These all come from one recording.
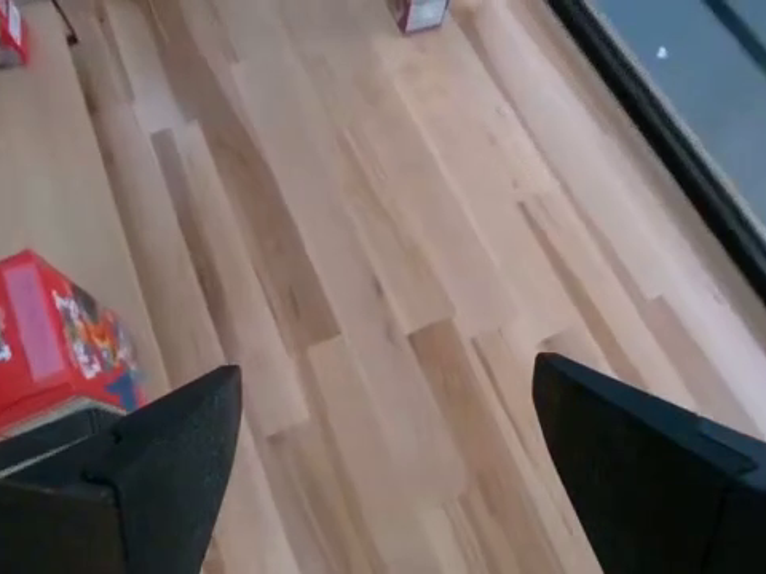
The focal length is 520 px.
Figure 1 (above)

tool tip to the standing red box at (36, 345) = 17.7 cm
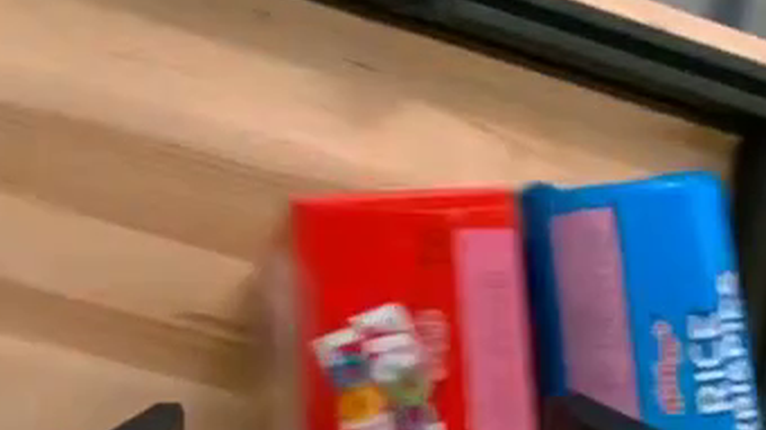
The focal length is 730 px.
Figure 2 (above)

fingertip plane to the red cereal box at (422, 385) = 1.9 cm
